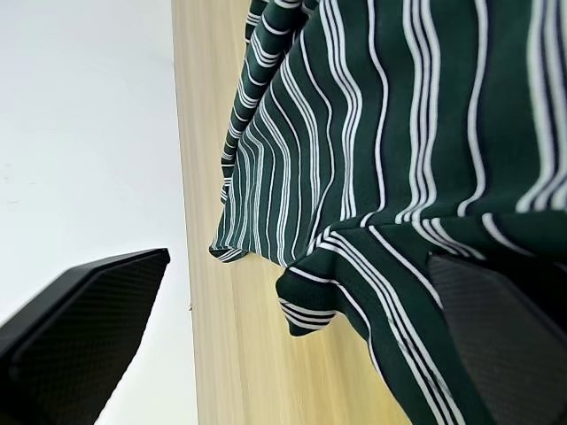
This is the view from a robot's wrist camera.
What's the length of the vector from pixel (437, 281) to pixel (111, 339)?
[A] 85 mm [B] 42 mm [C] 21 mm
A

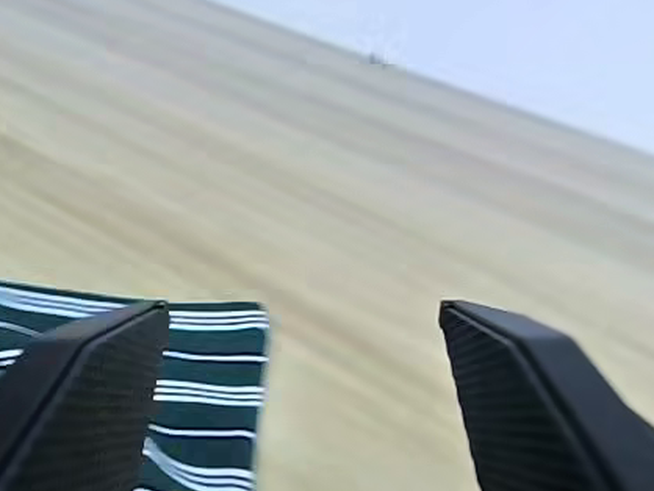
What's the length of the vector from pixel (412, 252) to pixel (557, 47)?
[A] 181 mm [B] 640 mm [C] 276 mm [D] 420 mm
D

